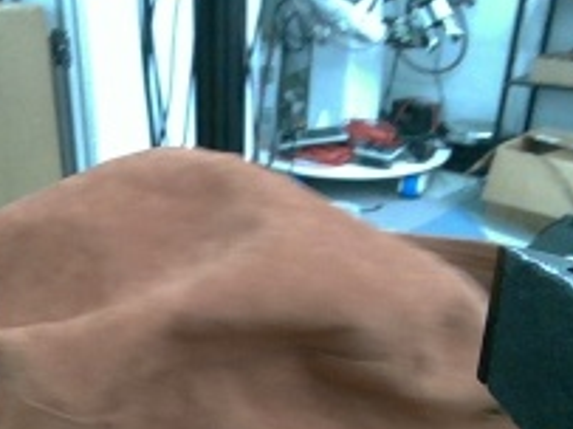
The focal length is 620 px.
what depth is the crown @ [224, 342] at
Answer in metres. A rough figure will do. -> 0.14 metres from the camera.
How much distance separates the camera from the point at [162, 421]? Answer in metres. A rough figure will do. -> Maybe 0.14 metres.
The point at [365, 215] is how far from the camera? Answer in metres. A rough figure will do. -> I'd estimate 2.71 metres.
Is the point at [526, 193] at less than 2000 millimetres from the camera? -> No
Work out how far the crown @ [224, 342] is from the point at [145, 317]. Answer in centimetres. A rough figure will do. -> Best guess: 2 centimetres.
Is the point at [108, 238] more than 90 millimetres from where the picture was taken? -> Yes
